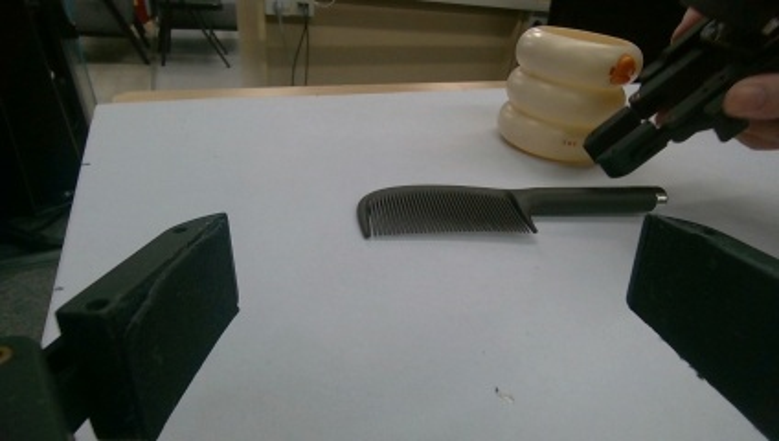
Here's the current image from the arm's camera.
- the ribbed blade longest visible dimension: 10.7 centimetres.
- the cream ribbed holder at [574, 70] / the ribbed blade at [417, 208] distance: 17.5 centimetres.
